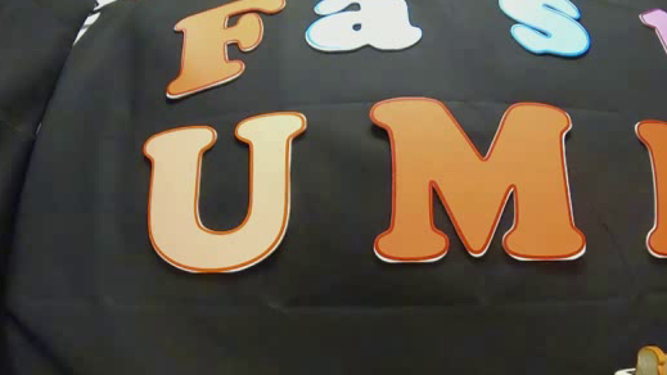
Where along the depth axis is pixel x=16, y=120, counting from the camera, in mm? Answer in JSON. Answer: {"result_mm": 672}
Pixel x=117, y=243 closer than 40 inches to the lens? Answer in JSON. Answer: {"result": true}
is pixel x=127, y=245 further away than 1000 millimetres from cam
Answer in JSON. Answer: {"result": false}
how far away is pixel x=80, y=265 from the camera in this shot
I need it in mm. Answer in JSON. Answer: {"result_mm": 651}
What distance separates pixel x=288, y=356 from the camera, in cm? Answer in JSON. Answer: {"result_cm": 60.3}
